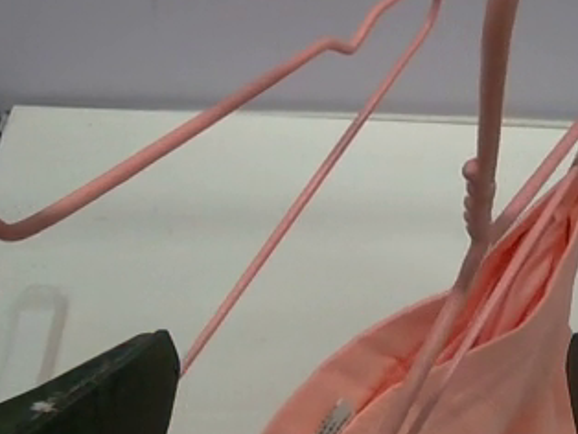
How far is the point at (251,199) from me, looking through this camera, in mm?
696 mm

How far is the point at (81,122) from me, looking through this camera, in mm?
764 mm

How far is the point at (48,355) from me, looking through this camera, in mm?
619 mm

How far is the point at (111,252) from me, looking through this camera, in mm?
679 mm

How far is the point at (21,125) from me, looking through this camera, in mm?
767 mm

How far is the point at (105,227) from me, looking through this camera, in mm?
694 mm

